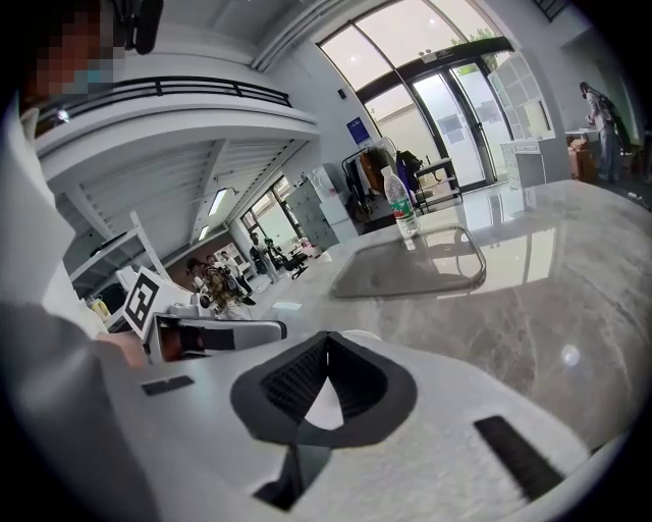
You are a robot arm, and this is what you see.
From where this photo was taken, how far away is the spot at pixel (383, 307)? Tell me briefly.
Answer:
Estimated at 277 millimetres.
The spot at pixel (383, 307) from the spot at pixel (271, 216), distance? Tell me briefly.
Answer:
Best guess: 5269 millimetres.
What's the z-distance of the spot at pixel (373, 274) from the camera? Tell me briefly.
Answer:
Looks like 388 millimetres.
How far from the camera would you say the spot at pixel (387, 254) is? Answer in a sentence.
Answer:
It's 443 millimetres away.
